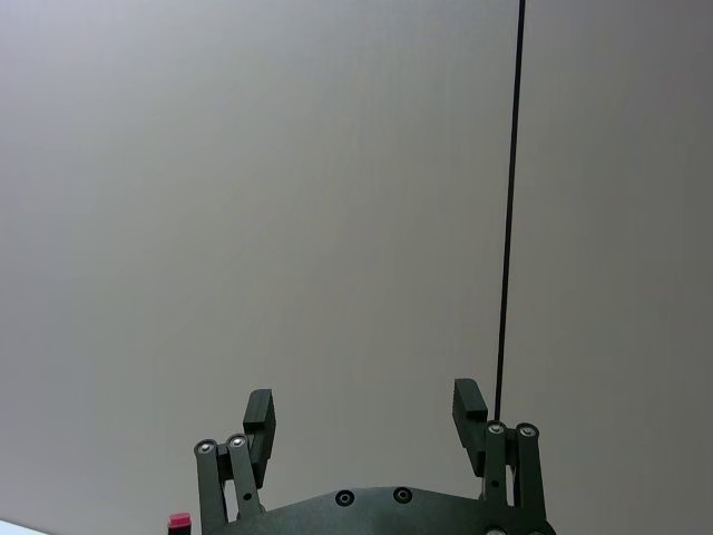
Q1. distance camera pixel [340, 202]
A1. 15.0 inches

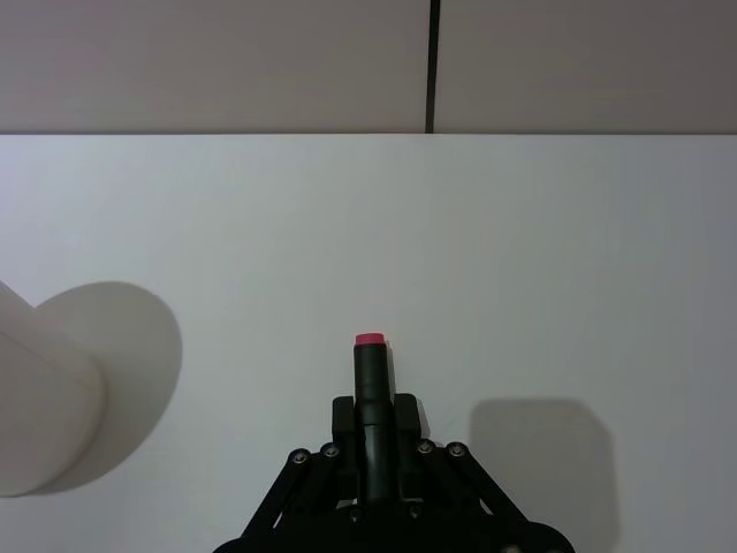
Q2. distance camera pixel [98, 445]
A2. 7.6 inches

